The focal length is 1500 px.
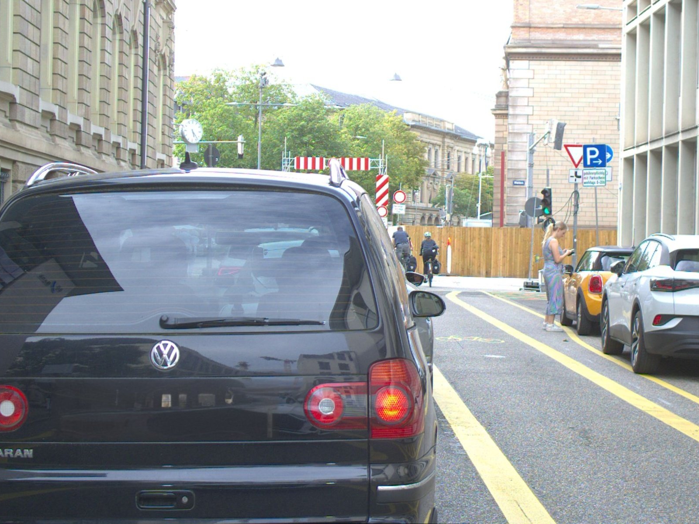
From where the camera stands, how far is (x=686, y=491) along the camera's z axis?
9210mm

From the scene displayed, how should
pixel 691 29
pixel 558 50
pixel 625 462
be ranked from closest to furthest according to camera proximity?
pixel 625 462 < pixel 691 29 < pixel 558 50

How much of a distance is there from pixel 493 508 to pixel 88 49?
1165 inches

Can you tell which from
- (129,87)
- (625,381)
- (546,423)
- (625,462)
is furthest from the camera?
(129,87)

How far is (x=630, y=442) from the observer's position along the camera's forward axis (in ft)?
37.1

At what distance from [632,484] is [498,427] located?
2540 millimetres

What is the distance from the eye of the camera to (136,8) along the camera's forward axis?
4226 centimetres

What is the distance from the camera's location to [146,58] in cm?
4608

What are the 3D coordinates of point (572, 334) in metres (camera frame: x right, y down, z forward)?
(3.53, 1.15, 23.72)

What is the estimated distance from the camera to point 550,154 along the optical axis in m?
64.3

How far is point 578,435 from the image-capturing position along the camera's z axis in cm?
1162

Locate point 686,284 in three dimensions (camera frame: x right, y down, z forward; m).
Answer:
(3.72, 0.24, 16.56)

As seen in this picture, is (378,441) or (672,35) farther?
(672,35)

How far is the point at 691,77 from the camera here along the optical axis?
38762 millimetres

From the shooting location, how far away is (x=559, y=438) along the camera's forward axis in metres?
11.4

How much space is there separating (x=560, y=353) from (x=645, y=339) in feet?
7.36

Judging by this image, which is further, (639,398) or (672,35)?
(672,35)

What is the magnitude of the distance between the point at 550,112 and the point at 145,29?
80.5 feet

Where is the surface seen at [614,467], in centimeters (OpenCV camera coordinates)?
(176, 135, 995)

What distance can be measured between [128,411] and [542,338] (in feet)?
59.7

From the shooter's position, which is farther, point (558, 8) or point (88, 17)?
point (558, 8)

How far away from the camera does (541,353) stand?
19.6 meters

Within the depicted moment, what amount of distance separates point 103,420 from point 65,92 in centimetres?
2924
